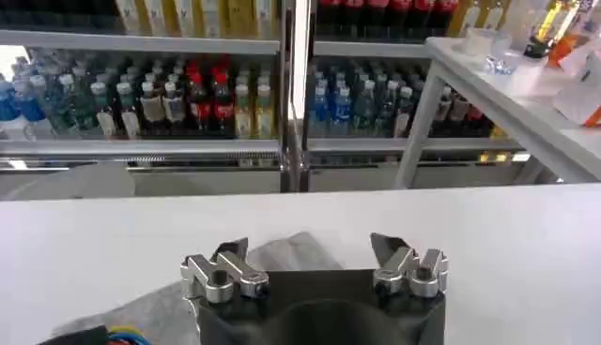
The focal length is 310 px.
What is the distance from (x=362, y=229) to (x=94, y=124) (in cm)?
105.4

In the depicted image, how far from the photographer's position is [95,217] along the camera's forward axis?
0.814ft

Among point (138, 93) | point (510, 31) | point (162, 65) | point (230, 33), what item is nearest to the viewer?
point (510, 31)

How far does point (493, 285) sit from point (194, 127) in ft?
3.237

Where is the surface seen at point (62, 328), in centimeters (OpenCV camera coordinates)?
(-14.3, 8.9, 18.2)

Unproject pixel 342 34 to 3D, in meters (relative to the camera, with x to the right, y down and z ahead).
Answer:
(0.114, -0.431, 0.927)

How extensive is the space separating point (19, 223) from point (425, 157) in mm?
1119

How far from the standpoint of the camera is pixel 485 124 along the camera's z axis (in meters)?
1.133

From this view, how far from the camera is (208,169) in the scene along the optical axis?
1.001 meters

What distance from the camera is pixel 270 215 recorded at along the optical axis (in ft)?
0.871

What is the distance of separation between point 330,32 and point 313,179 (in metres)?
0.458

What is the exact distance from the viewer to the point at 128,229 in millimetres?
242

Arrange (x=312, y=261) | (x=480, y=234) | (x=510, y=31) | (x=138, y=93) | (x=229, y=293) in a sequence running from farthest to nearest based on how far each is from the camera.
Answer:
(x=138, y=93) > (x=510, y=31) > (x=480, y=234) > (x=312, y=261) > (x=229, y=293)

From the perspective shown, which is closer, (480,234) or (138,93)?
(480,234)

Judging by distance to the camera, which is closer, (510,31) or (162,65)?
(510,31)

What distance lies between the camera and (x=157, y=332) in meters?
0.184

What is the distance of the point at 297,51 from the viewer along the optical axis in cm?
81.3

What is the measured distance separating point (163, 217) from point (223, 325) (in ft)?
0.542

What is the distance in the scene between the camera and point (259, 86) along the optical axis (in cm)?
99.7

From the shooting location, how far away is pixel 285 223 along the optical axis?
25.9cm

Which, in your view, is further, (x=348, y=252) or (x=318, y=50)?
(x=318, y=50)

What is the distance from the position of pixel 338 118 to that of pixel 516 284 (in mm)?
867

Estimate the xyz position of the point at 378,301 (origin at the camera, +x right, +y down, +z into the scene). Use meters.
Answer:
(0.031, 0.051, 0.129)
